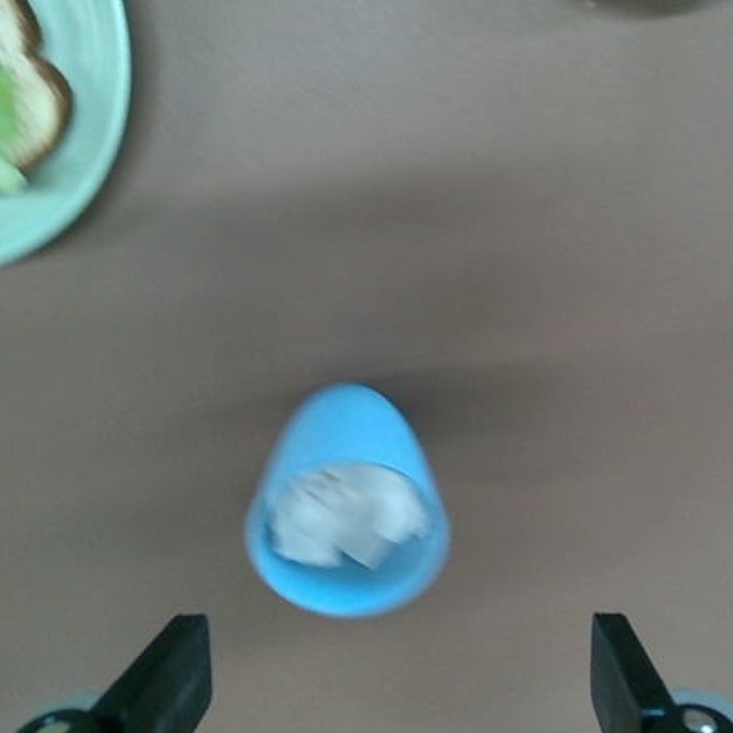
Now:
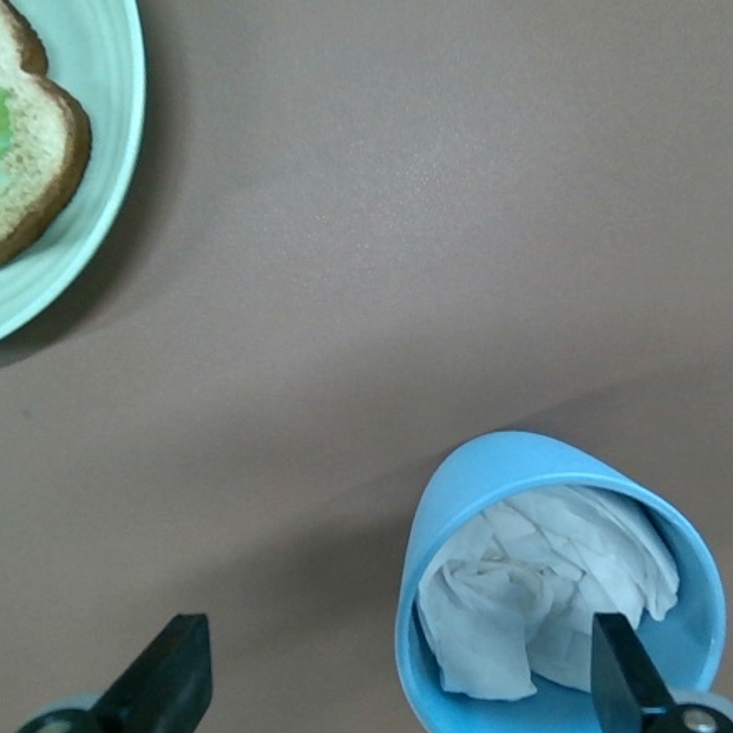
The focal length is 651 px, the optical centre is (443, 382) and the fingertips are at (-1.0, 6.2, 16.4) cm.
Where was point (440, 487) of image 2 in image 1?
[295, 436]
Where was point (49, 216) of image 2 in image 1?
[34, 167]
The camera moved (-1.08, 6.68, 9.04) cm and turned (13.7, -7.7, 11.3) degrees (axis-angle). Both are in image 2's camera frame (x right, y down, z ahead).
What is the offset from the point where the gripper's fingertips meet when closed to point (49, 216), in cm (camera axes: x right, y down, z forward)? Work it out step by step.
Match in image 1: (34, 167)
Lens distortion: small
Corrected for the turn = (34, 167) rotated by (-13.7, 7.7, -11.3) degrees = (142, 405)
Parallax in y = 405 - 216 = 189 px
Pixels from centre = 405 - 382 = 23 px
Depth = (focal length * move down - pixels from centre * move ahead) / parallax = (651 * 6.68 - 23 * 9.04) / 189 = (4348.68 - 207.92) / 189 = 4140.76 / 189 = 21.9 cm
Right of the camera = (x - centre x) * depth / focal length = (49 - 443) * 21.9 / 651 = -13.3 cm
Down from the camera = (y - centre y) * depth / focal length = (216 - 382) * 21.9 / 651 = -5.6 cm
Offset = (right, down, depth) - fingertips = (-13.3, -5.6, 21.9) - (-1.0, 6.2, 16.4) = (-12.3, -11.8, 5.5) cm
If I closed now, would that point be between the fingertips? no
